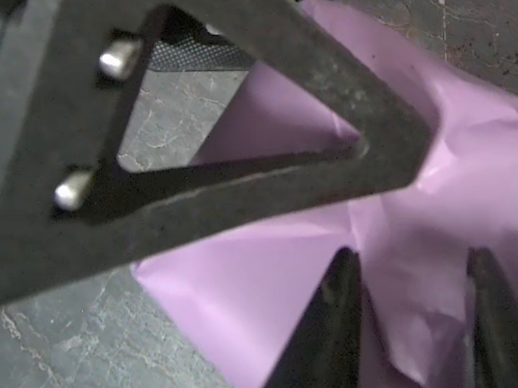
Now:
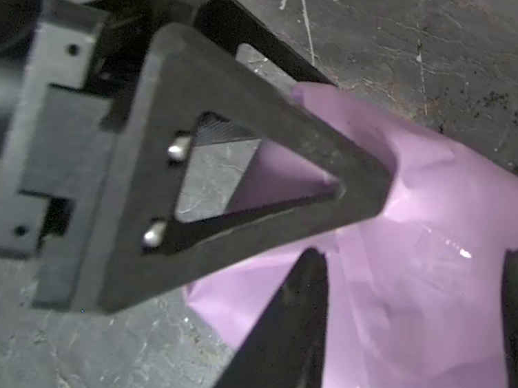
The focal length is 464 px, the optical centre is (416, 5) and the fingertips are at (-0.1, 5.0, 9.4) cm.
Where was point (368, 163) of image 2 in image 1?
[403, 113]
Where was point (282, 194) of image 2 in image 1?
[276, 145]
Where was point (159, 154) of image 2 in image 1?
[82, 64]
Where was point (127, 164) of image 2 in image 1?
[24, 74]
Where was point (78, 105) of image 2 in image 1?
out of view
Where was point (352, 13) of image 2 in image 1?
out of view
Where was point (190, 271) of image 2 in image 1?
[131, 247]
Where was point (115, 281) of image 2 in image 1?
[1, 258]
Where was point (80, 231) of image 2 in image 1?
out of view
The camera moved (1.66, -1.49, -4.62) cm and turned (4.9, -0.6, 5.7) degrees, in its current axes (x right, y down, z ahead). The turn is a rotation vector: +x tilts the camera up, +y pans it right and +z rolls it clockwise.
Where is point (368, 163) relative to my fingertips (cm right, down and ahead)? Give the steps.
Same point in image 1: (403, 113)
Lens distortion: small
Without the rotation = (403, 113) rotated by (-4.9, 0.6, -5.7) degrees = (421, 156)
Disparity in x = 421 − 368 = 53 px
Pixels from centre = 421 − 416 = 5 px
Depth = (focal length × move right − pixels from centre × move ahead) ÷ disparity = (464 × 1.66 − 5 × (-4.62)) ÷ 53 = (770.24 − (-23.1)) ÷ 53 = 793.34 ÷ 53 = 15.0 cm
Right of the camera ≈ -1.5 cm
Down from the camera ≈ 4.8 cm
From the fingertips = (right, down, depth) − fingertips = (-1.5, 4.8, 15.0) − (-0.1, 5.0, 9.4) = (-1.4, -0.2, 5.6) cm
Would the fingertips close on that exact spot? no
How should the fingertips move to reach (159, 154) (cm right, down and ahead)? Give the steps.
Same point in image 1: (82, 64)
Lens distortion: small
Without the rotation = (82, 64) rotated by (-4.9, 0.6, -5.7) degrees = (93, 137)
Disparity in x = 93 − 159 = -66 px
Pixels from centre = 93 − 416 = -323 px
Depth = (focal length × move right − pixels from centre × move ahead) ÷ disparity = (464 × 1.66 − (-323) × (-4.62)) ÷ (-66) = (770.24 − 1492.26) ÷ (-66) = -722.02 ÷ (-66) = 10.9 cm
Right of the camera ≈ -6.0 cm
Down from the camera ≈ 3.3 cm
From the fingertips = (right, down, depth) − fingertips = (-6.0, 3.3, 10.9) − (-0.1, 5.0, 9.4) = (-5.9, -1.7, 1.5) cm
Would the fingertips close on that exact spot? no
